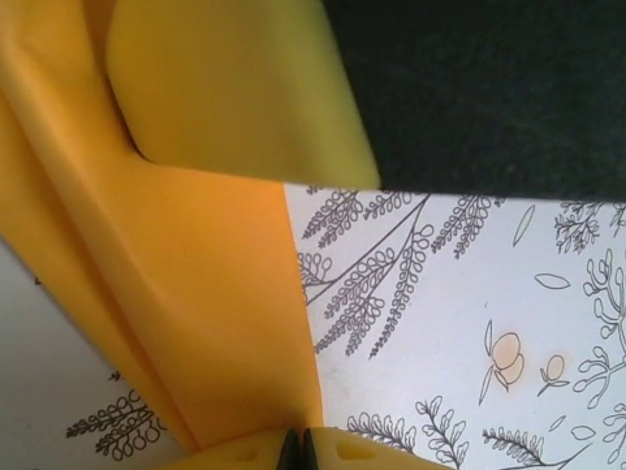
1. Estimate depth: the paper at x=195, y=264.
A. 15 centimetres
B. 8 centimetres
B
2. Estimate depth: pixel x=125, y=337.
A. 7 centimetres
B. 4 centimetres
A
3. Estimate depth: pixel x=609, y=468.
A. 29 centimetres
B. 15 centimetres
B
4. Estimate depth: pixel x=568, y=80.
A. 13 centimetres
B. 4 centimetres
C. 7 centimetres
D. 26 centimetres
B
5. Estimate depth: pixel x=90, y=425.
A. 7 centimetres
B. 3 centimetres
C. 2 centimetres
A
